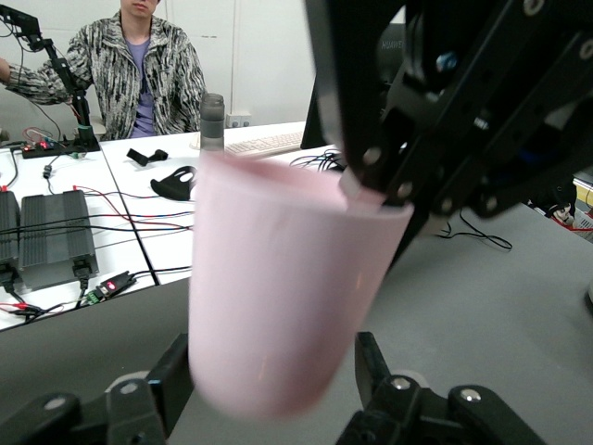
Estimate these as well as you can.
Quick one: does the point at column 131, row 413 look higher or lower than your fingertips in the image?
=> Lower.
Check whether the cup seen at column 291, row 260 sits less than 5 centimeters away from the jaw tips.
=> No.
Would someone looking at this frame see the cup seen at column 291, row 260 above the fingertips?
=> Yes.
